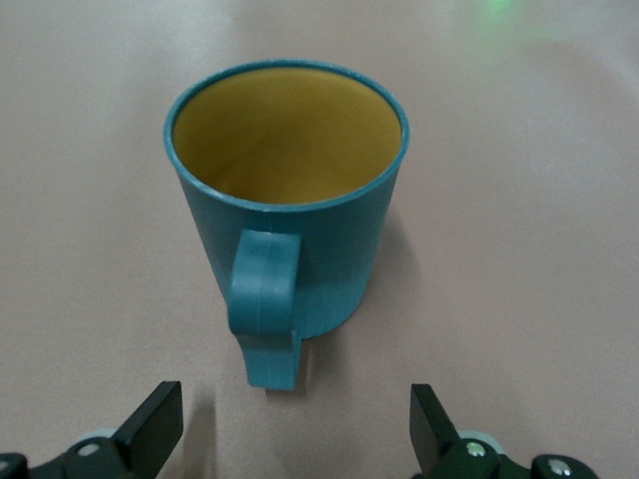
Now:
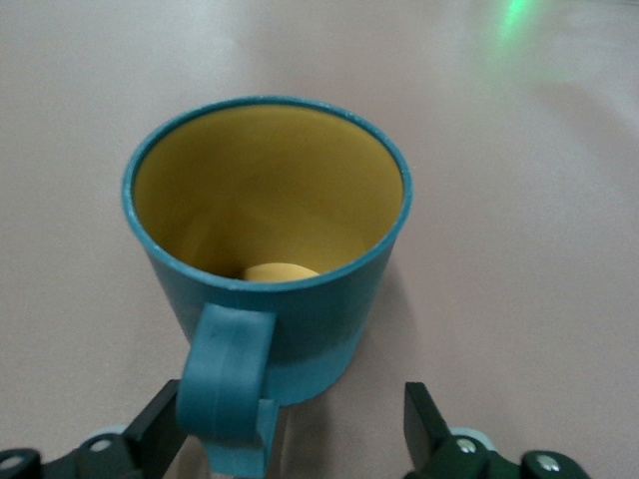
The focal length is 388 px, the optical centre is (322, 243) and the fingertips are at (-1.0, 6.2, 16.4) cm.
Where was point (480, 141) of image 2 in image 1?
[473, 101]
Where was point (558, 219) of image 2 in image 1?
[549, 170]
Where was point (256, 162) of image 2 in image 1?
[269, 120]
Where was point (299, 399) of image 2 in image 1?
[318, 331]
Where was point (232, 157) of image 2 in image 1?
[248, 116]
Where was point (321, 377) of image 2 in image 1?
[338, 310]
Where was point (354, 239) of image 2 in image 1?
[359, 182]
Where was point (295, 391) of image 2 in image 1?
[315, 321]
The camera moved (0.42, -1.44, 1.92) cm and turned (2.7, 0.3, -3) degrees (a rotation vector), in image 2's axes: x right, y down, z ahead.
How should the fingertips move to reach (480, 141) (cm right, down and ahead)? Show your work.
Same point in image 1: (473, 101)
Lens distortion: small, but there's too little parallax to triangulate reliably
Depth ≈ 29.9 cm
Right of the camera ≈ 12.3 cm
Down from the camera ≈ -8.0 cm
Offset = (right, down, depth) − fingertips = (12.3, -8.0, 29.9) − (-1.0, 6.2, 16.4) = (13.3, -14.2, 13.5) cm
If I closed now, would that point be between the fingertips? no
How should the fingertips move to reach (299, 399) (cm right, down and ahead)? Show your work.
Same point in image 1: (318, 331)
Lens distortion: small
Without the rotation = (318, 331) rotated by (-2.7, -0.3, 3) degrees = (311, 350)
Shift in y = 350 − 399 = -49 px
Pixels from centre = 350 − 243 = 107 px
Depth = (focal length × move down − pixels from centre × move ahead) / shift = (388 × (-1.44) − 107 × 1.92) / (-49) = (-558.72 − 205.44) / (-49) = -764.16 / (-49) = 15.6 cm
Right of the camera = (x − centre x) × depth / focal length = (299 − 322) × 15.6 / 388 = -0.9 cm
Down from the camera = (y − centre y) × depth / focal length = (399 − 243) × 15.6 / 388 = 6.3 cm
Offset = (right, down, depth) − fingertips = (-0.9, 6.3, 15.6) − (-1.0, 6.2, 16.4) = (0.1, 0.1, -0.8) cm
If I closed now, would that point be between the fingertips? yes
